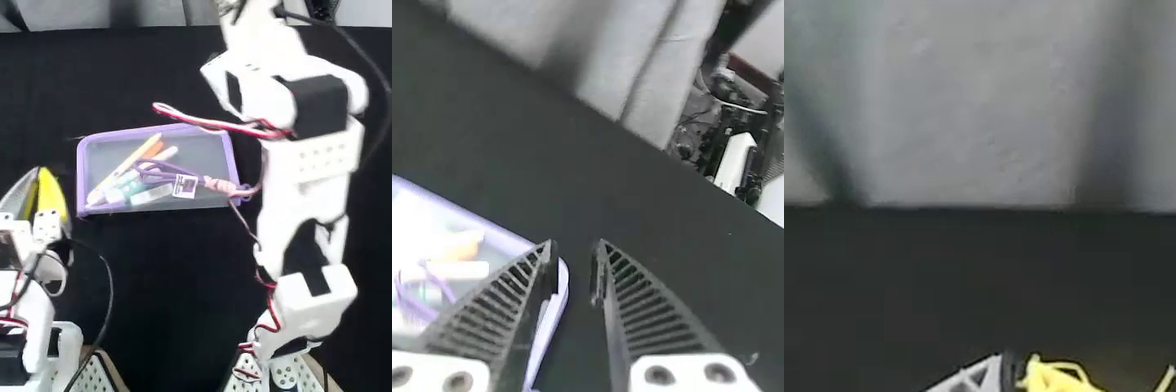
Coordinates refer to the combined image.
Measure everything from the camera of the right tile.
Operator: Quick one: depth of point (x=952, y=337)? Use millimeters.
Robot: Around 419 millimeters.
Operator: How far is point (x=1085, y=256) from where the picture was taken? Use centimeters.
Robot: 47.0 centimeters or so.
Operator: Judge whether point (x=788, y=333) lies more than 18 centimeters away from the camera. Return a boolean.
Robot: True
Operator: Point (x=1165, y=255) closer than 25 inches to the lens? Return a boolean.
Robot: True
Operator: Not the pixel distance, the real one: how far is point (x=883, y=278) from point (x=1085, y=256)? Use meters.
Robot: The distance is about 0.118 meters.
